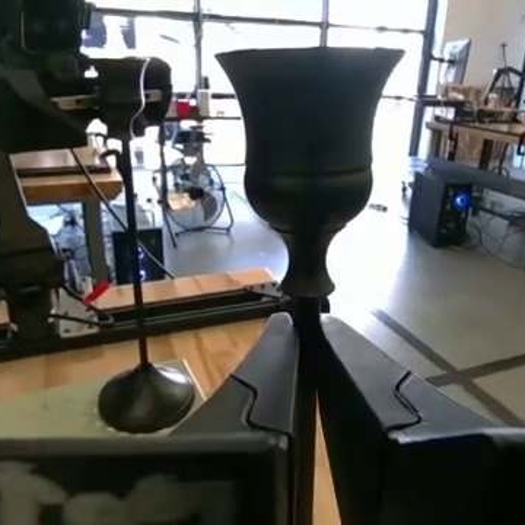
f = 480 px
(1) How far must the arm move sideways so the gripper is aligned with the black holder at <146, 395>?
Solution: To line the gripper up with the black holder at <146, 395>, it needs to move 9.4 centimeters left.
